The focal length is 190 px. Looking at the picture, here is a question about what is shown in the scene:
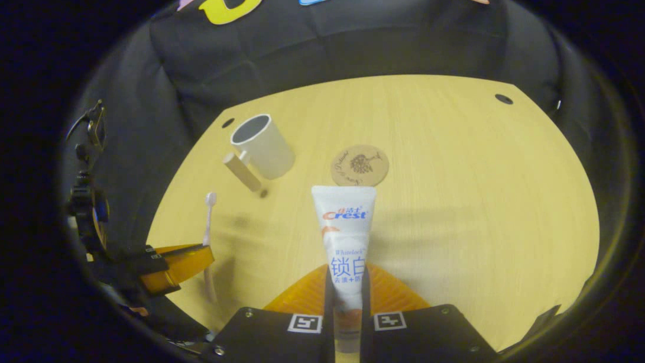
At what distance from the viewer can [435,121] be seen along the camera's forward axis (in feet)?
1.003

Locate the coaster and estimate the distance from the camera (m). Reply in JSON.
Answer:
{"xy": [359, 165], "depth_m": 0.300}

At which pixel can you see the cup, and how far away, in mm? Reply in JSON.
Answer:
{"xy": [265, 146], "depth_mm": 281}

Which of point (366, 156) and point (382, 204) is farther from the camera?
point (366, 156)

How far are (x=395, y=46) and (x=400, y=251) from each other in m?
0.605

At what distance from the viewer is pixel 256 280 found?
235mm

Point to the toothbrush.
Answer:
[208, 231]

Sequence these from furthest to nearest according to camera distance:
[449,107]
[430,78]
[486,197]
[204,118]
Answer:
[204,118] → [430,78] → [449,107] → [486,197]

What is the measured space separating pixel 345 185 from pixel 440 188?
143mm

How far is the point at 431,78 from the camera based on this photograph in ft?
1.339

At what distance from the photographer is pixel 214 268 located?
0.267 metres

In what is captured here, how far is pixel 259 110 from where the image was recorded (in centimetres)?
56.8

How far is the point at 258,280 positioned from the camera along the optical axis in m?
0.234

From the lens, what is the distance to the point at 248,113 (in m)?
0.585

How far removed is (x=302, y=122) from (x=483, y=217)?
16.65 inches

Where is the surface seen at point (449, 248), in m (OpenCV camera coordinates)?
(0.151, 0.093, 0.180)

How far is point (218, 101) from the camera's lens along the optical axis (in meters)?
0.764

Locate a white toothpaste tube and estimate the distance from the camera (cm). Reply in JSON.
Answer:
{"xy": [345, 234], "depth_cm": 10.8}

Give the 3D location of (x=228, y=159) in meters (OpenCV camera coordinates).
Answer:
(-0.126, -0.033, 0.230)

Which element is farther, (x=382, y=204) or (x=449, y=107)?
(x=449, y=107)

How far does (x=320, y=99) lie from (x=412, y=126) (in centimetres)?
28.4
